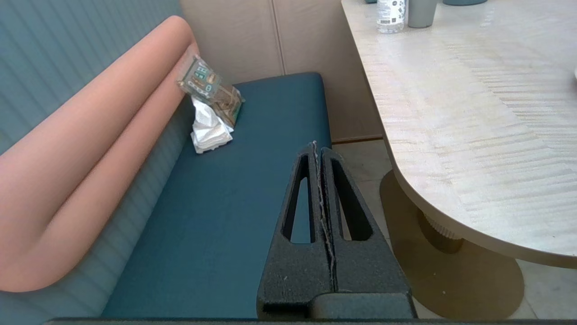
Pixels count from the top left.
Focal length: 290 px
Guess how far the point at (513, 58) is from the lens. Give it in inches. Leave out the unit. 22.6
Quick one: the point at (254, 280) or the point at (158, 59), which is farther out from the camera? point at (158, 59)
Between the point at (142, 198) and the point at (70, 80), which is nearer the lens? point at (70, 80)
